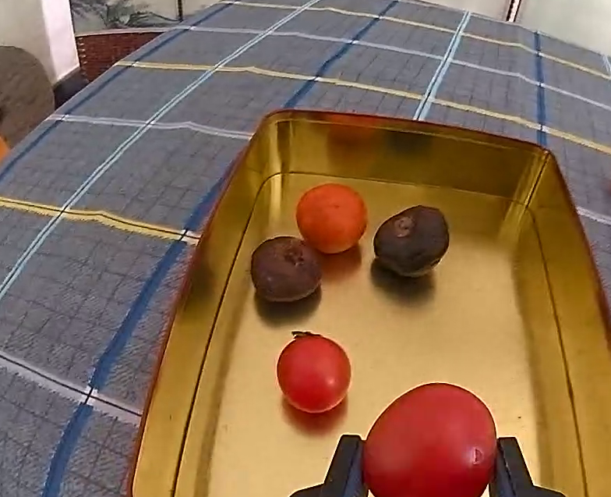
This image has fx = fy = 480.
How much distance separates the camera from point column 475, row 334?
Maybe 227 mm.
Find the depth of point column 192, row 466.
Roughly 184 mm.
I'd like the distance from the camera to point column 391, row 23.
Approximately 552 mm.
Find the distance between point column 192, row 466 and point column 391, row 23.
Around 543 mm.
